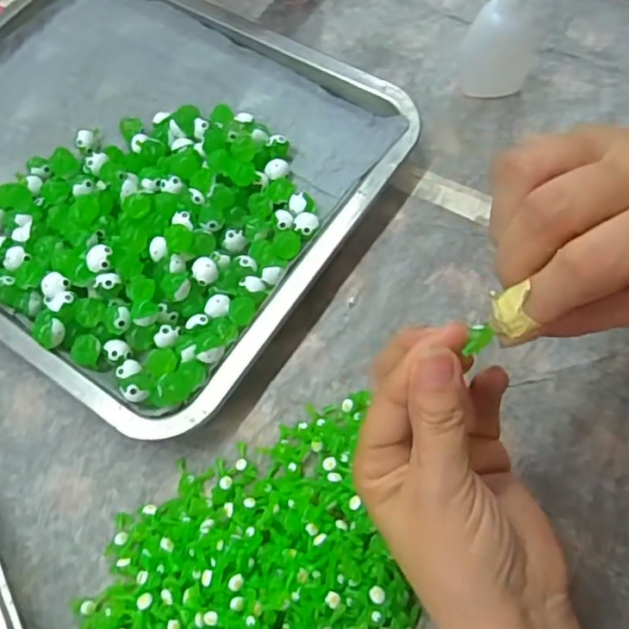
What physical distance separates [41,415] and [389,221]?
22.5cm

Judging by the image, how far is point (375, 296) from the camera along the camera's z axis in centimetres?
35.5

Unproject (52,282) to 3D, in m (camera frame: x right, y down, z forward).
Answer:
(-0.142, -0.018, 0.335)

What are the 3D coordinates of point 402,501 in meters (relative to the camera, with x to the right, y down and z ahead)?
(0.033, 0.069, 0.239)

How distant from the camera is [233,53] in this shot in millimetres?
423

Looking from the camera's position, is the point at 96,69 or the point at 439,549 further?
the point at 96,69

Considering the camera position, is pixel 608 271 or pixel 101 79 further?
pixel 101 79

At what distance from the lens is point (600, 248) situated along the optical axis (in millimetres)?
189

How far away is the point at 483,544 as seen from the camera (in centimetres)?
22.2

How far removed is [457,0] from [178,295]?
0.305 metres

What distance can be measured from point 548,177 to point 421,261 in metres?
0.160

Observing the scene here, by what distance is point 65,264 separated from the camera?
1.125 feet

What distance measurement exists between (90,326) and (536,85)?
0.321 m

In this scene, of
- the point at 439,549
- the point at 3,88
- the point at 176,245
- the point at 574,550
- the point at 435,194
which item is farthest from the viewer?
the point at 3,88

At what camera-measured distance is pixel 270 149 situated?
0.378 metres

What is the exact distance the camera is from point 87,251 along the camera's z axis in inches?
13.38

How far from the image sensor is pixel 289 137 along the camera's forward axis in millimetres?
400

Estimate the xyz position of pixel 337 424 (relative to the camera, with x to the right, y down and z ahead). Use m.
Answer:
(0.011, 0.055, 0.324)

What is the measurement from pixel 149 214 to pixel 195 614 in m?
0.205

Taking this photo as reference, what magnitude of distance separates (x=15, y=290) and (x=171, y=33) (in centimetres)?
22.3

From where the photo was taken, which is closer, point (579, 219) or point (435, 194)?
point (579, 219)

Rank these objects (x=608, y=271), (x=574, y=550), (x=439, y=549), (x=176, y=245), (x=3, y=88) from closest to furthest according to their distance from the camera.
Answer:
1. (x=608, y=271)
2. (x=439, y=549)
3. (x=574, y=550)
4. (x=176, y=245)
5. (x=3, y=88)

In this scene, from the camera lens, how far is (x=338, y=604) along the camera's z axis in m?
0.276
